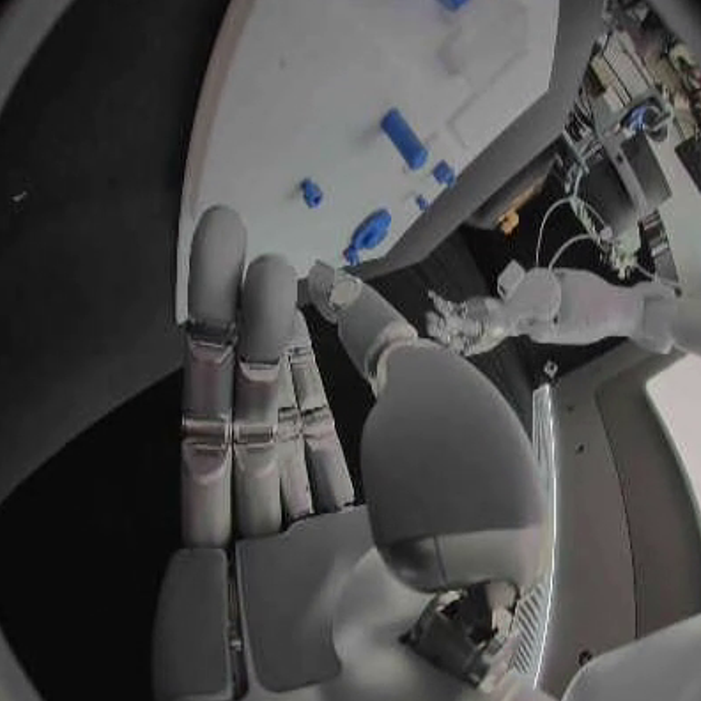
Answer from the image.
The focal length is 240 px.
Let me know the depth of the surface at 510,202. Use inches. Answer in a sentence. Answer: In this image, the depth of the surface at 510,202 is roughly 49.4 inches.
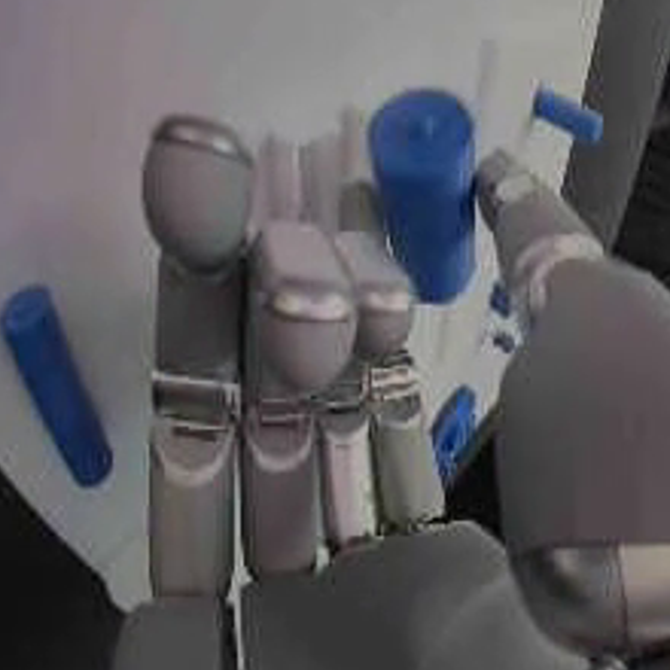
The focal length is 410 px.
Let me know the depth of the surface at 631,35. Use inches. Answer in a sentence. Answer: In this image, the depth of the surface at 631,35 is roughly 10.7 inches.
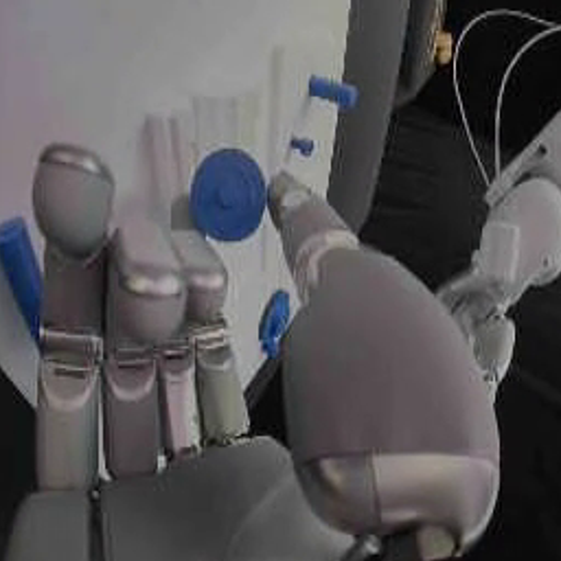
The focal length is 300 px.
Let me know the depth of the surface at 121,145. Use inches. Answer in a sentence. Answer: In this image, the depth of the surface at 121,145 is roughly 4.6 inches.
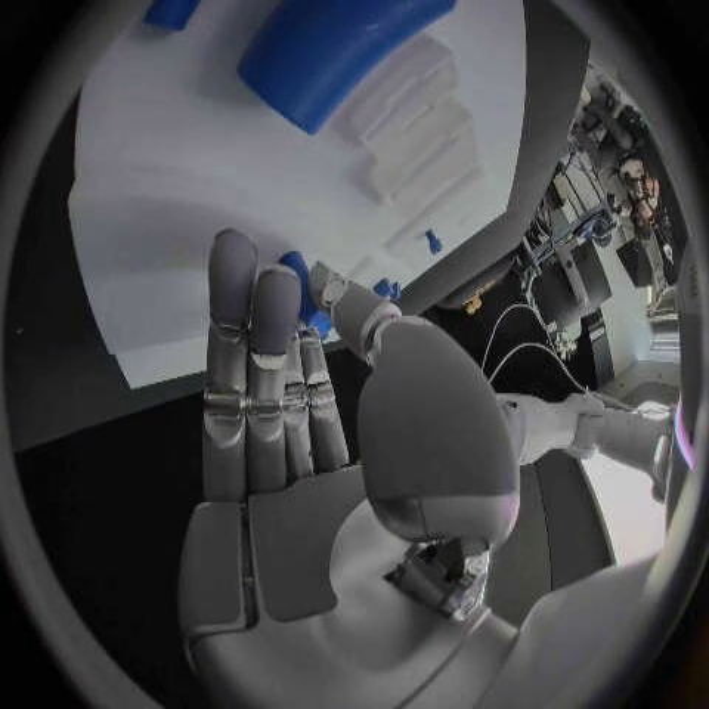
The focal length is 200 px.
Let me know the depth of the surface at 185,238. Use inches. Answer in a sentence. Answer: In this image, the depth of the surface at 185,238 is roughly 3.0 inches.
